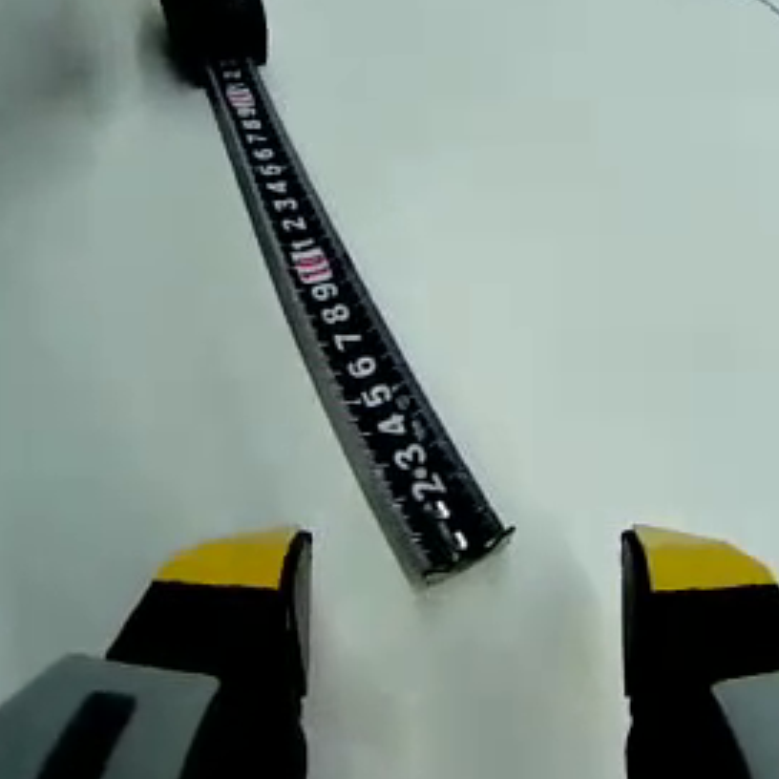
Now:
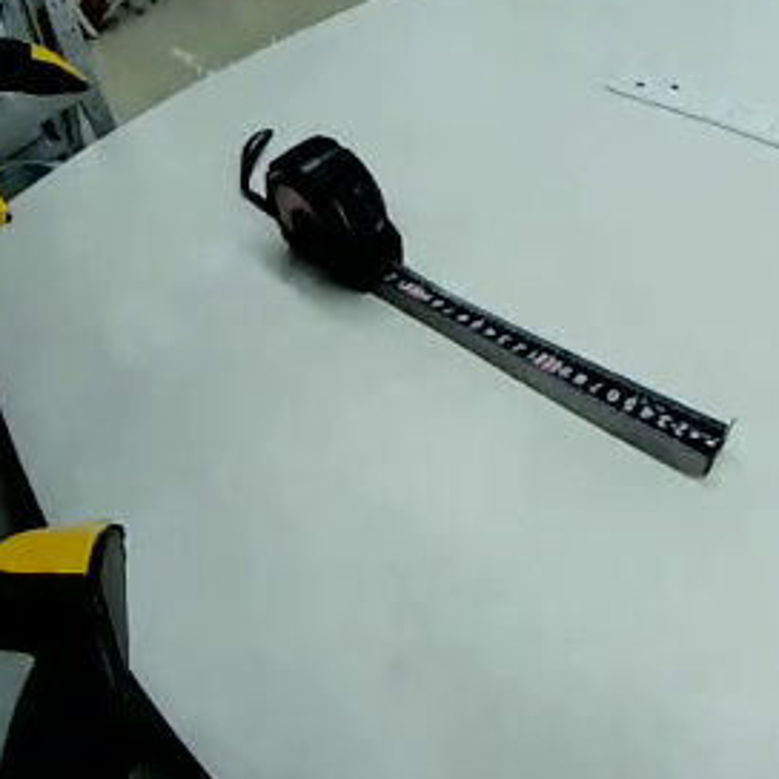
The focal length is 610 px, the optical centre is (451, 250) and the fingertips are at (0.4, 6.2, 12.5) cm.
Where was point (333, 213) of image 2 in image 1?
out of view
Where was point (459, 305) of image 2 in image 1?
[276, 136]
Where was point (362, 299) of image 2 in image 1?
[191, 90]
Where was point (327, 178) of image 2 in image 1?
out of view
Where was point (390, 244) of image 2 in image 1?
[247, 27]
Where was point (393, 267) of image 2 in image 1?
[244, 65]
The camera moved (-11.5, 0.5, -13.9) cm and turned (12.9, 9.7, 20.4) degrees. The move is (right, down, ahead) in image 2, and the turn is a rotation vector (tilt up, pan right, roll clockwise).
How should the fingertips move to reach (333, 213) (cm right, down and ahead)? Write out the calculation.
In image 1: out of view, so can't triangulate
Depth ≈ 36.1 cm
Right of the camera = (x − centre x) × depth ÷ focal length = (333 − 451) × 36.1 ÷ 610 = -7.0 cm
Down from the camera = (y − centre y) × depth ÷ focal length = (213 − 250) × 36.1 ÷ 610 = -2.2 cm
From the fingertips = (right, down, depth) − fingertips = (-7.0, -2.2, 36.1) − (0.4, 6.2, 12.5) = (-7.4, -8.4, 23.6) cm
Would closing now pinch that exact spot? no
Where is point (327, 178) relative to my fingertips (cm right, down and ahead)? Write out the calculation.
In image 1: out of view, so can't triangulate
Depth ≈ 35.8 cm
Right of the camera = (x − centre x) × depth ÷ focal length = (327 − 451) × 35.8 ÷ 610 = -7.3 cm
Down from the camera = (y − centre y) × depth ÷ focal length = (178 − 250) × 35.8 ÷ 610 = -4.2 cm
From the fingertips = (right, down, depth) − fingertips = (-7.3, -4.2, 35.8) − (0.4, 6.2, 12.5) = (-7.7, -10.4, 23.3) cm
Would closing now pinch that exact spot? no
